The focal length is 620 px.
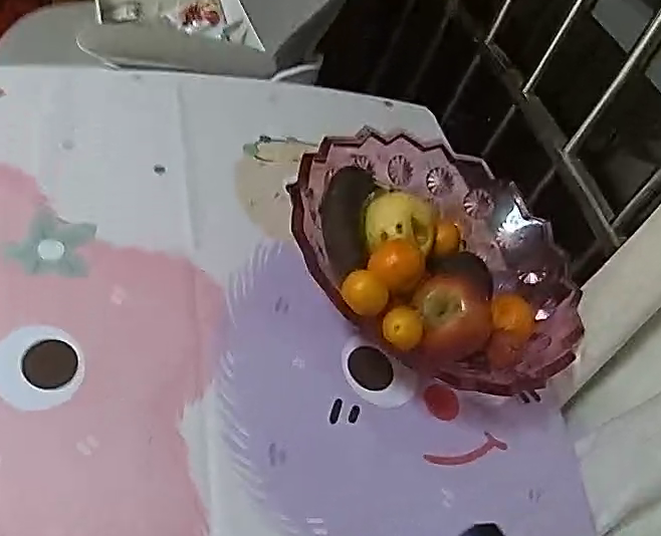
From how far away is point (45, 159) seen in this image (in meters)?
0.512

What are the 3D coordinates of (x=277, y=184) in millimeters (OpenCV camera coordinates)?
(-48, -80, 585)

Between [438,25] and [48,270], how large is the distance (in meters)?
0.764

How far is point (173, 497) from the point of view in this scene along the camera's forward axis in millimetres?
370

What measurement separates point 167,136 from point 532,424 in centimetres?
43.2

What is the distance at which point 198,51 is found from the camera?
661mm

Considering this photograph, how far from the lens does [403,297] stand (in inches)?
18.71

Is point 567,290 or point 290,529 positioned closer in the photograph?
point 290,529

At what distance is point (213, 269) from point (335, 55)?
2.611 ft

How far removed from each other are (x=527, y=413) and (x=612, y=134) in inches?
14.15

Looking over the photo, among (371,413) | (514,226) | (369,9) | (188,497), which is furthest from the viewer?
(369,9)

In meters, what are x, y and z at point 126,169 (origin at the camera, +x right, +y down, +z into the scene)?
(-0.181, -0.093, 0.534)

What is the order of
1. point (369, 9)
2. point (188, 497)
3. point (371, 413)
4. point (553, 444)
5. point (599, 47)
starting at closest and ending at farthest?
point (188, 497) < point (371, 413) < point (553, 444) < point (599, 47) < point (369, 9)

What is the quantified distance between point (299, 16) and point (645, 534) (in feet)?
2.317

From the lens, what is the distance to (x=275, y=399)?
17.39 inches

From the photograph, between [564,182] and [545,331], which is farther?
[564,182]

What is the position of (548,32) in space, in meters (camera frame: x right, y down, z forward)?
(0.297, -0.311, 0.738)

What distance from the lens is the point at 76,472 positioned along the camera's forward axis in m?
0.356

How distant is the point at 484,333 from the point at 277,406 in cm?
16.6

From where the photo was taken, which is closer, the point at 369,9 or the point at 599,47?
the point at 599,47

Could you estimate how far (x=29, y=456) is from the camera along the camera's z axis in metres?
0.350

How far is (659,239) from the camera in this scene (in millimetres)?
435

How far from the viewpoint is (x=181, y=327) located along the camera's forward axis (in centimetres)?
45.1
